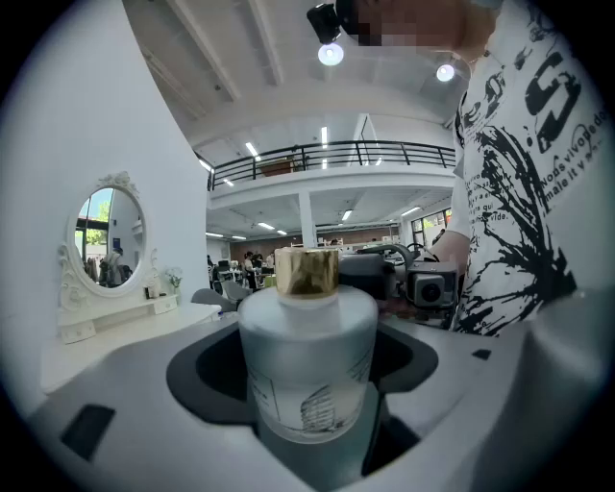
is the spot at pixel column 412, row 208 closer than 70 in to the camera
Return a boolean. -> false
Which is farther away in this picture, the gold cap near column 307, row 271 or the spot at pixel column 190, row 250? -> the spot at pixel column 190, row 250
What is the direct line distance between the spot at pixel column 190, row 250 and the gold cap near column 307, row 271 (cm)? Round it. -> 146 cm
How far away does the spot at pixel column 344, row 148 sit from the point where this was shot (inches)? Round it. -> 130 in
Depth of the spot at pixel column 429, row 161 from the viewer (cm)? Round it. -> 289 cm
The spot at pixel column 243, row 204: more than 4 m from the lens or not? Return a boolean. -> false
